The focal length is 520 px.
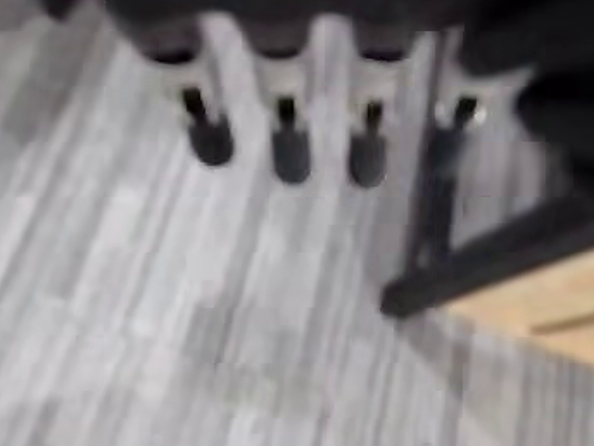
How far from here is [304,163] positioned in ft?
0.613

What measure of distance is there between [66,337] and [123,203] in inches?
6.83

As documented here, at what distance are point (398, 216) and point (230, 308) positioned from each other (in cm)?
29.5

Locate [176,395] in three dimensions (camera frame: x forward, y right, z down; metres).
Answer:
(0.591, -0.137, 0.197)

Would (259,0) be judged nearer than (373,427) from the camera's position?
Yes

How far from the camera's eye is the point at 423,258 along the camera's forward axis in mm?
773

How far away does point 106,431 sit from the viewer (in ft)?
1.824

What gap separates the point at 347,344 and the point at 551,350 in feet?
1.092

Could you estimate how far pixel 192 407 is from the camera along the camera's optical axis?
59.1 centimetres

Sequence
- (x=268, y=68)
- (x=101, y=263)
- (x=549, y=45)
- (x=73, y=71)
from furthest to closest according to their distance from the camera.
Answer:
(x=73, y=71), (x=101, y=263), (x=268, y=68), (x=549, y=45)

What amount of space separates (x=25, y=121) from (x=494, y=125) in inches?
27.73

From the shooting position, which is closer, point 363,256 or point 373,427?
point 373,427

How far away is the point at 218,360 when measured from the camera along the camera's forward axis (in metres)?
0.619

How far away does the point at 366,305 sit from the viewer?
71.4 cm

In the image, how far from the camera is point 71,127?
675 mm

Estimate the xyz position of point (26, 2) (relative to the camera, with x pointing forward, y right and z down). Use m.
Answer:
(0.723, -0.331, -0.266)

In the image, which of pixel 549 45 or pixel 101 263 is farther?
pixel 101 263

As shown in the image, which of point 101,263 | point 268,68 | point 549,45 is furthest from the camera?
point 101,263

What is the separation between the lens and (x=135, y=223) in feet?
2.152

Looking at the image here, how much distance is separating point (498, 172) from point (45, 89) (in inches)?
26.43

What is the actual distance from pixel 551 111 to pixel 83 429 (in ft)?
1.902

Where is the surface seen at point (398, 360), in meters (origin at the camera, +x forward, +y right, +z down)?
(0.697, 0.140, 0.190)

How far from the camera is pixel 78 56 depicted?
2.347 feet
